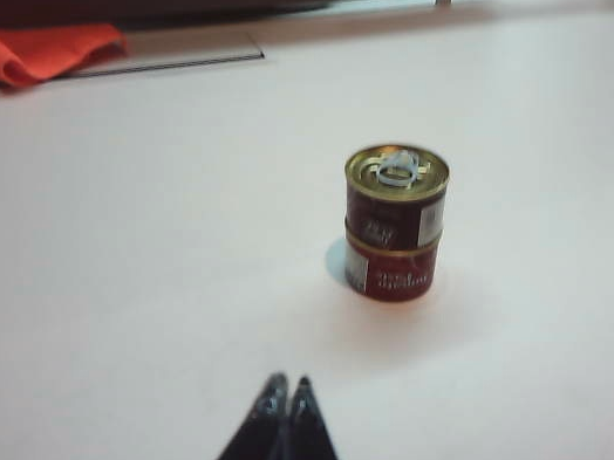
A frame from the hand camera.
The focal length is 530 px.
Prompt: The top can: left or right of the hand?
(A) right (B) left
Response: (A)

Prompt: Please estimate how far the top can lies ahead of the gripper tips along its pointing axis.
(A) 8.8 cm (B) 36.4 cm (C) 73.9 cm (D) 17.9 cm
Response: (D)

